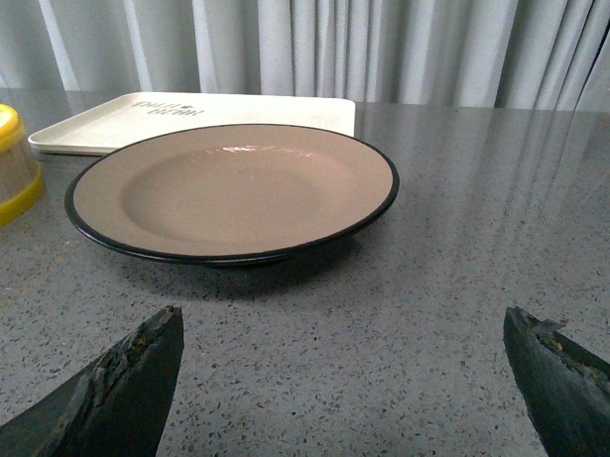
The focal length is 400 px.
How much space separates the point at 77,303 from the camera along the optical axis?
0.228 m

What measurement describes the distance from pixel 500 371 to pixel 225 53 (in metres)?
0.654

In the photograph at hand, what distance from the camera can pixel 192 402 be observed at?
172 millimetres

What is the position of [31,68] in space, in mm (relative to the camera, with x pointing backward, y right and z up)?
(-739, -519, 303)

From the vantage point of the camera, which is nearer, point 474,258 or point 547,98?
point 474,258

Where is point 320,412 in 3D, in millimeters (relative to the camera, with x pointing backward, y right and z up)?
(-169, 7, -80)

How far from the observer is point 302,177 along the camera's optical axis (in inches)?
12.96

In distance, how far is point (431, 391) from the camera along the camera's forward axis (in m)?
0.180

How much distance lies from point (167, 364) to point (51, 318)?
0.562 feet

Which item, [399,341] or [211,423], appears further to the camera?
[399,341]

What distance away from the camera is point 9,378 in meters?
0.183

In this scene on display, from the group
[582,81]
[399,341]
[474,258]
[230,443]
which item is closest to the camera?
[230,443]

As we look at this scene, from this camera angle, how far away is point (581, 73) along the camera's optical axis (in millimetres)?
614

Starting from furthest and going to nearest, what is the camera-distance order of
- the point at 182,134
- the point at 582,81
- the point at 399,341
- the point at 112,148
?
1. the point at 582,81
2. the point at 112,148
3. the point at 182,134
4. the point at 399,341

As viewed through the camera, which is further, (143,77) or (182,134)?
(143,77)

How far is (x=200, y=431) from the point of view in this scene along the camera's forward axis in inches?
6.34

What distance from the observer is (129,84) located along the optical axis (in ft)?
2.458

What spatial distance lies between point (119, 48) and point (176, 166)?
20.97 inches

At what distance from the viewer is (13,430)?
2.36 inches

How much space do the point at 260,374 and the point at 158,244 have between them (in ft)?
0.289

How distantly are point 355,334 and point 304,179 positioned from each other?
154 mm

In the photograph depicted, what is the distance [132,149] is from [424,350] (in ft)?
0.868

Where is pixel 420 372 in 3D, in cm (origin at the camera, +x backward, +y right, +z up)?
(-18.9, 5.5, -6.9)
